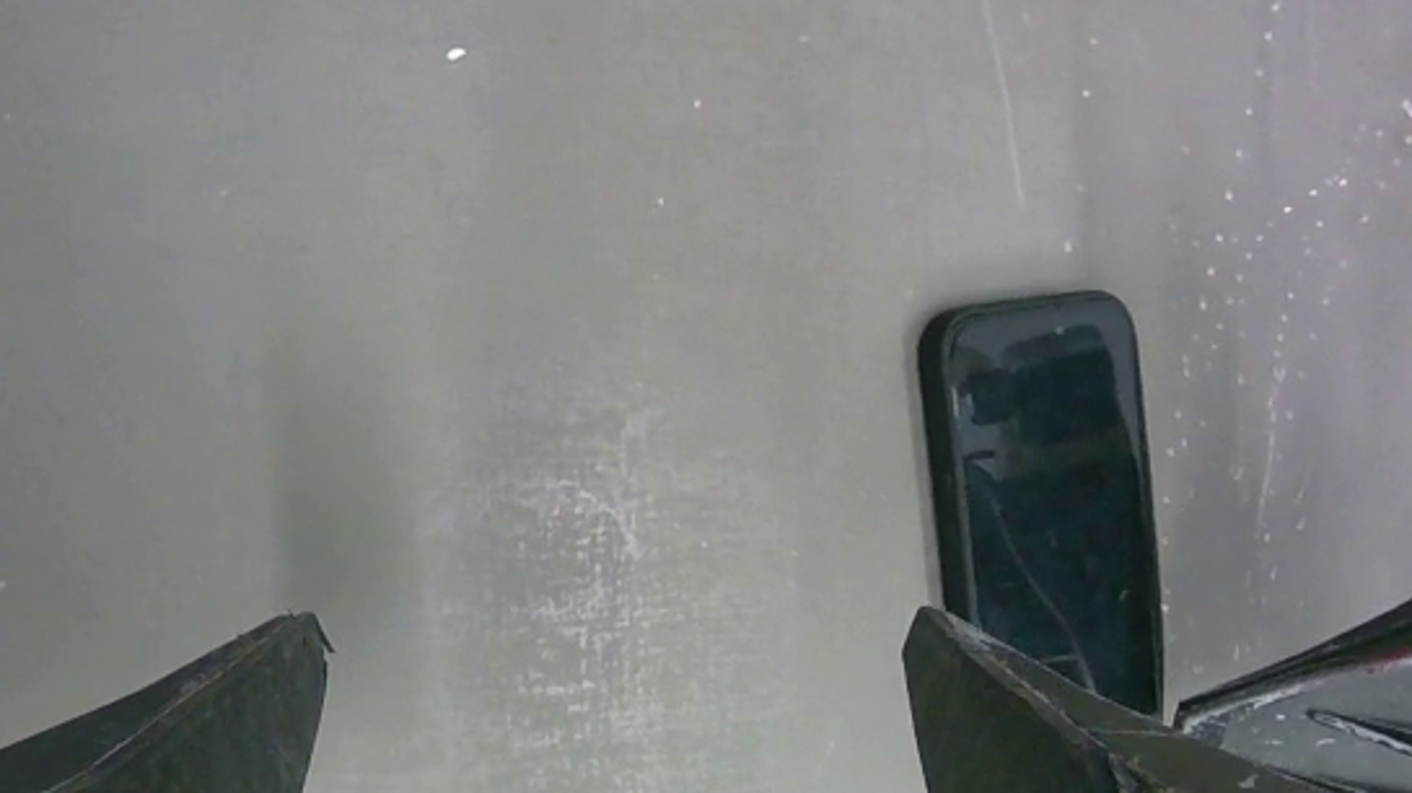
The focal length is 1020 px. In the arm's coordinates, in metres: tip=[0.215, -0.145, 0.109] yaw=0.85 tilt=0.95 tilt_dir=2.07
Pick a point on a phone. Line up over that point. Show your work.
Phone: at (1032, 384)
Spot straight below the gripper: (441, 591)
Error right in the picture ≈ 0.171 m
Error up in the picture ≈ 0.053 m
Picture right, in the arm's axes = (cos(yaw), sin(yaw)) = (cos(0.85), sin(0.85)) = (0.660, 0.751)
Picture up, in the arm's axes = (-sin(yaw), cos(yaw)) = (-0.751, 0.660)
Move = error right × picture right + error up × picture up = 0.171 × (0.660, 0.751) + 0.053 × (-0.751, 0.660) = (0.073, 0.163) m
New position = tip + move = (0.215, -0.145) + (0.073, 0.163) = (0.288, 0.018) m
Length of the move = √(0.073² + 0.163²) = 0.179 m
Lined up before moving (within 0.02 m)? 0.179 ≥ 0.02, so no
